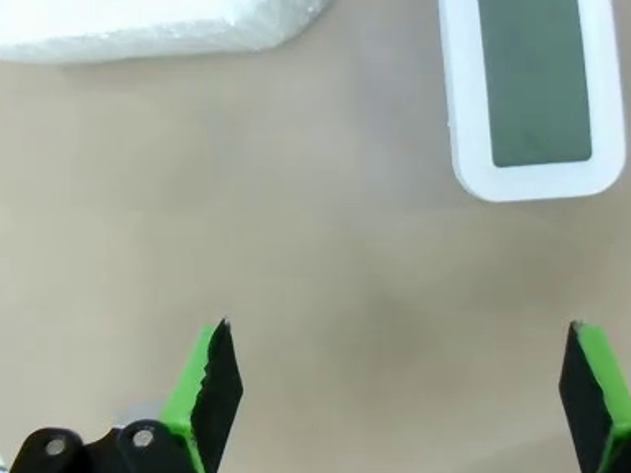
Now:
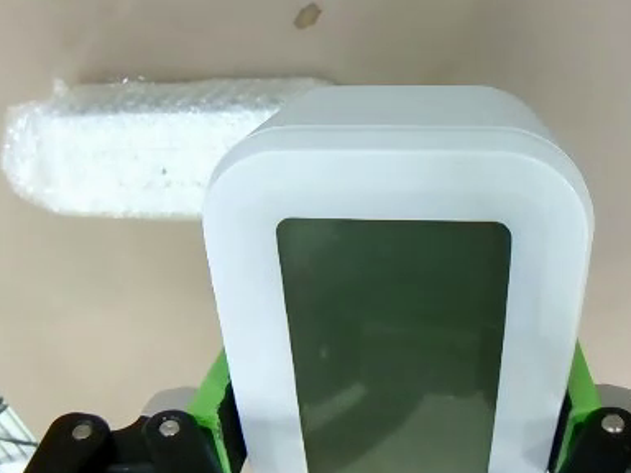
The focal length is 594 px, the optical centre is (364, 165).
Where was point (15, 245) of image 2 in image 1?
out of view
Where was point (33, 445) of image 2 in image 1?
[6, 470]
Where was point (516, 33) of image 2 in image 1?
out of view
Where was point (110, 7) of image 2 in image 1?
out of view
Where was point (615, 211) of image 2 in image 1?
out of view
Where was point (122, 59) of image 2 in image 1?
out of view
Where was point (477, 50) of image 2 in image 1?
out of view
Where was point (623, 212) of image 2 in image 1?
out of view
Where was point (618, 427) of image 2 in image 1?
on the gripper
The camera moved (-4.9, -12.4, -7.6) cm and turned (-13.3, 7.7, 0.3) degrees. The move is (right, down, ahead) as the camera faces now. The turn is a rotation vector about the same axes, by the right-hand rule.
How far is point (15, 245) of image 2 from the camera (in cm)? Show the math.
In image 1: out of view, so can't triangulate
Depth by eye ≈ 35.4 cm
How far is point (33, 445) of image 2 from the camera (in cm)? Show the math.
In image 1: (6, 470)
Lens distortion: too large to triangulate
Depth by eye ≈ 59.0 cm
